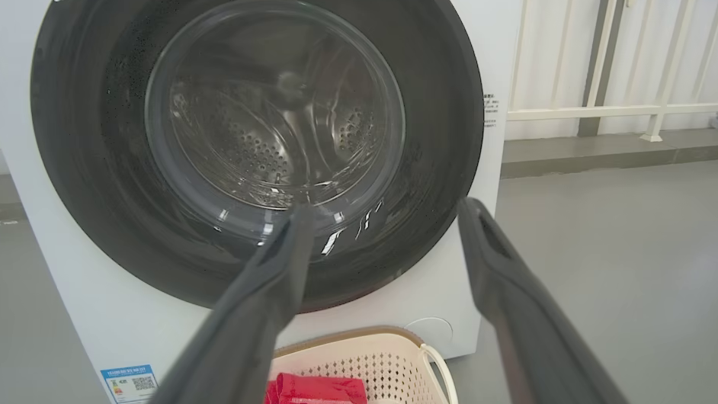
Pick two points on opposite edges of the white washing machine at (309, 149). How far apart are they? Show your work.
Physical size ≈ 59.2 cm
Opposite edges: (2, 149), (501, 149)
Apparent size = 501 − 2 = 499 px
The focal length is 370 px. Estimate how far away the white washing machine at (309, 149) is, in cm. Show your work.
Depth = focal length × physical size / apparent size = 370 × 59.2 / 499 = 43.9 cm
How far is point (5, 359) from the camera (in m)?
0.685
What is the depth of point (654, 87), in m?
1.795
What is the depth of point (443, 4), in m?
0.398
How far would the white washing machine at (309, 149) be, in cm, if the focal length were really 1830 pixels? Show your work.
Depth = focal length × physical size / apparent size = 1830 × 59.2 / 499 = 217.1 cm
